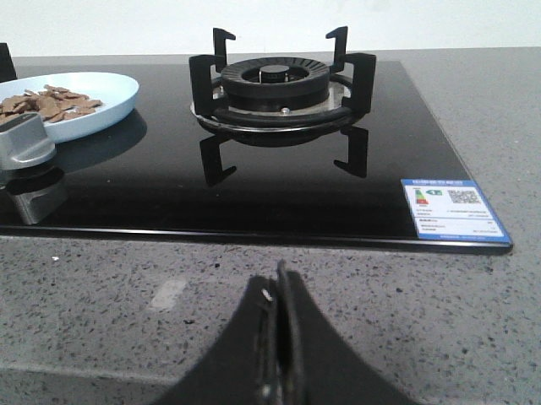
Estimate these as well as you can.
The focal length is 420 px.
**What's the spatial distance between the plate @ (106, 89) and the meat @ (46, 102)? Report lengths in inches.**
2.6 in

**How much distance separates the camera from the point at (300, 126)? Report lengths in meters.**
0.368 m

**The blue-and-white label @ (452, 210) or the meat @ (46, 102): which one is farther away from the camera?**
the meat

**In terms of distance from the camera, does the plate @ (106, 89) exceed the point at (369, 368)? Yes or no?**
yes

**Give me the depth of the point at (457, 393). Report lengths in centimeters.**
15.5 cm

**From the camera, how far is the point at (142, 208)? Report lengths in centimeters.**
26.5 cm

